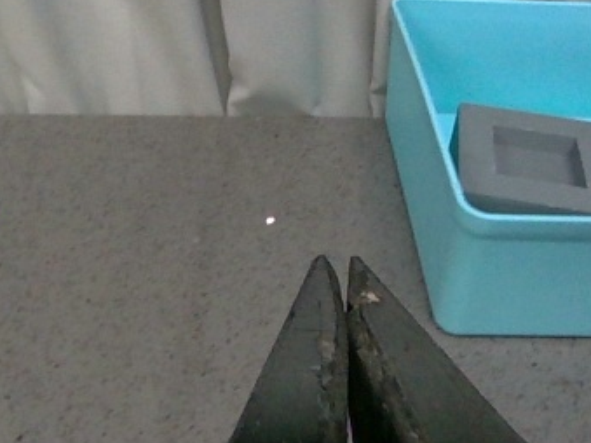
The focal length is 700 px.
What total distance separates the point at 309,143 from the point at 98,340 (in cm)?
23.3

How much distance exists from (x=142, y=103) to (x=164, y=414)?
0.281m

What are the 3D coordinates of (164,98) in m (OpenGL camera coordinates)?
(-0.107, 0.100, -0.557)

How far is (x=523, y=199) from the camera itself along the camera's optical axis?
1.228 feet

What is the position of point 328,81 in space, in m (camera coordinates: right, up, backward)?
(0.027, 0.116, -0.567)

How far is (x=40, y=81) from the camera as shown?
1.780 ft

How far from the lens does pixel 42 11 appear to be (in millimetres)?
507

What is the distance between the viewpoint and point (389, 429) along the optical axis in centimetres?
7.7

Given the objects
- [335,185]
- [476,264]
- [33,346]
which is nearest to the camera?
[476,264]

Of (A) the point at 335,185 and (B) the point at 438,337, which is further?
(A) the point at 335,185

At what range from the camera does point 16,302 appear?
412 mm

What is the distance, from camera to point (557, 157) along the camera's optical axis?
1.406 feet

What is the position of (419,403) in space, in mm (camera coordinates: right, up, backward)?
(12, -18, -73)

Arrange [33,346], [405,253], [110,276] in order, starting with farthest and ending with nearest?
[405,253] > [110,276] > [33,346]

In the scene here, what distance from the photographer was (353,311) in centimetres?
8.8

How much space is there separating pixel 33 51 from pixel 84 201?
0.138 meters

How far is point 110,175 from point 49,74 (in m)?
0.108

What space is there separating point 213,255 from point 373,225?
0.368 feet

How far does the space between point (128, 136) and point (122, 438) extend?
0.261 meters

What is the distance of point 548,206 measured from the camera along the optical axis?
373 millimetres

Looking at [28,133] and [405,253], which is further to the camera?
[28,133]

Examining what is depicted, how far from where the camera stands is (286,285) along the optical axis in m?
0.436

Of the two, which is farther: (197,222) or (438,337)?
(197,222)
